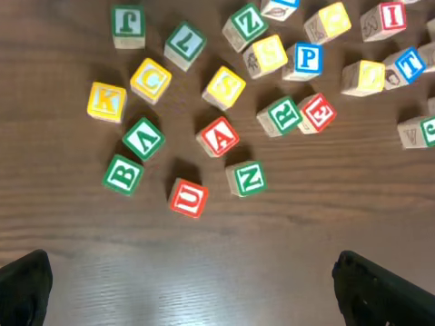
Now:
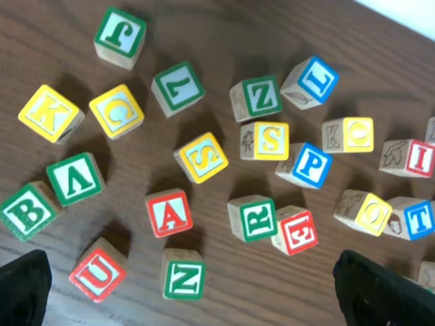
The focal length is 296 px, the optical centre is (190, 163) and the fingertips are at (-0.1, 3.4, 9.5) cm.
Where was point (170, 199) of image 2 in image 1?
[215, 125]
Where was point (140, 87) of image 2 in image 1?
[157, 56]
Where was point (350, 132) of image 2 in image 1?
[328, 20]
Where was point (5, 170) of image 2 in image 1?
[91, 157]
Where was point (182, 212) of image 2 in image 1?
[228, 131]
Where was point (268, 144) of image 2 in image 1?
[269, 57]
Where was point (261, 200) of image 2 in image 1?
[281, 99]
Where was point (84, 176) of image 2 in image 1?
[149, 134]
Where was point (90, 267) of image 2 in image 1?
[181, 195]
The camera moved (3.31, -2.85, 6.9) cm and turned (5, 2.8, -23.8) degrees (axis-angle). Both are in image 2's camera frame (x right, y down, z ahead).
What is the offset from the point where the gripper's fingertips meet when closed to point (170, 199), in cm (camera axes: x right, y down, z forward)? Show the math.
Match in image 1: (215, 125)
Lens distortion: small
With the camera's turn undone = (215, 125) rotated by (-5, -2.8, 23.8) degrees = (209, 161)
Shift in x = 209 - 170 = 39 px
Pixels from centre = 209 - 190 = 19 px
Depth = (focal length × move right - pixels from centre × move ahead) / shift = (296 × 3.31 - 19 × 6.9) / 39 = (979.76 - 131.1) / 39 = 848.66 / 39 = 21.8 cm
Right of the camera = (x - centre x) × depth / focal length = (170 - 190) × 21.8 / 296 = -1.5 cm
Down from the camera = (y - centre y) × depth / focal length = (199 - 163) × 21.8 / 296 = 2.7 cm
Offset = (right, down, depth) - fingertips = (-1.5, 2.7, 21.8) - (-0.1, 3.4, 9.5) = (-1.4, -0.7, 12.3) cm
If I closed now, would that point be between the fingertips? no
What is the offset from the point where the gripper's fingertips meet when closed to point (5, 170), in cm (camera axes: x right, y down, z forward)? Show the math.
Match in image 1: (91, 157)
Lens distortion: small
With the camera's turn undone = (91, 157) rotated by (-5, -2.8, 23.8) degrees = (81, 139)
Shift in x = 81 - 5 = 76 px
Pixels from centre = 81 - 190 = -109 px
Depth = (focal length × move right - pixels from centre × move ahead) / shift = (296 × 3.31 - (-109) × 6.9) / 76 = (979.76 - (-752.1)) / 76 = 1731.86 / 76 = 22.8 cm
Right of the camera = (x - centre x) × depth / focal length = (5 - 190) × 22.8 / 296 = -14.2 cm
Down from the camera = (y - centre y) × depth / focal length = (170 - 163) × 22.8 / 296 = 0.5 cm
Offset = (right, down, depth) - fingertips = (-14.2, 0.5, 22.8) - (-0.1, 3.4, 9.5) = (-14.1, -2.9, 13.3) cm
If I closed now, would that point be between the fingertips? no
